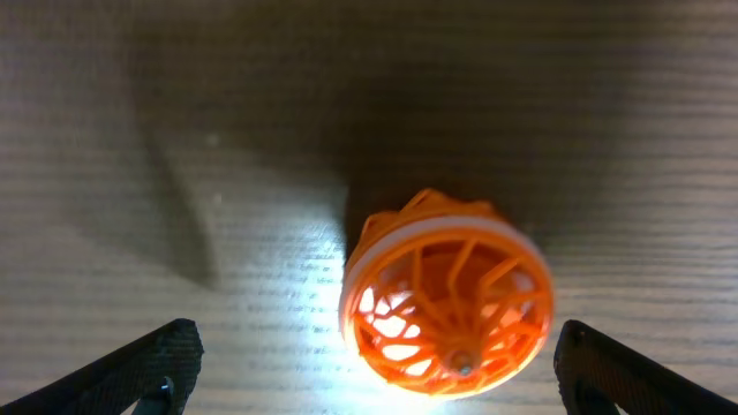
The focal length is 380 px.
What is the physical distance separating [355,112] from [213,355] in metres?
0.089

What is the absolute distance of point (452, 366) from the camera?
0.085 meters

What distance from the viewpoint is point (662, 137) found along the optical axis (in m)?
0.100

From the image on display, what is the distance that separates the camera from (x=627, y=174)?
10.3 cm

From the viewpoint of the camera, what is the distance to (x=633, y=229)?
11.0 cm

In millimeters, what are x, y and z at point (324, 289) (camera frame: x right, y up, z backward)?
(-14, -25, -113)

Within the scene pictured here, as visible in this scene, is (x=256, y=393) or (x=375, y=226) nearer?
(x=375, y=226)

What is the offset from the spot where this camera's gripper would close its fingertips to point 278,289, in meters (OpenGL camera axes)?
(-0.027, 0.009, -0.017)

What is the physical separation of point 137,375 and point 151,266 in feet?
0.142

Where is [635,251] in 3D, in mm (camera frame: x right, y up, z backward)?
(80, -13, -112)

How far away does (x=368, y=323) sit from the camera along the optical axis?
0.292 feet

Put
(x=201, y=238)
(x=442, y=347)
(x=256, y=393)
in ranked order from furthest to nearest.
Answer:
(x=256, y=393)
(x=201, y=238)
(x=442, y=347)

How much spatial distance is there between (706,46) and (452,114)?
0.064m

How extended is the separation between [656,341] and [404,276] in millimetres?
101

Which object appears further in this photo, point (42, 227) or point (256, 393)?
point (256, 393)

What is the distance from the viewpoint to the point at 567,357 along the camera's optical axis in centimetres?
9.0

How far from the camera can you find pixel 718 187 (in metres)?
0.106

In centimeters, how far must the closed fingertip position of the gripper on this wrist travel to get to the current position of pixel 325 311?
2.4

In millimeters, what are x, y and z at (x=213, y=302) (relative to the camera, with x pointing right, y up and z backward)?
(-48, -29, -113)

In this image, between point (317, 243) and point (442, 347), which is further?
point (317, 243)

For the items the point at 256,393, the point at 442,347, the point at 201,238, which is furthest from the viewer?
the point at 256,393

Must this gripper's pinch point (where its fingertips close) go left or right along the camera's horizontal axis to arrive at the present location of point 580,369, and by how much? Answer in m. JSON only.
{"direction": "right", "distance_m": 0.048}

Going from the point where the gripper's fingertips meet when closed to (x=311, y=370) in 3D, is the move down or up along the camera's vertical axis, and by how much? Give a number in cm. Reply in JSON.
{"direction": "down", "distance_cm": 2.0}

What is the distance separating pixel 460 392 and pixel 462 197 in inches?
2.03

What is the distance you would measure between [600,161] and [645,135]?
0.043 ft

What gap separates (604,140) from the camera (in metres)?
0.100

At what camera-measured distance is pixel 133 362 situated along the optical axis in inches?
2.79
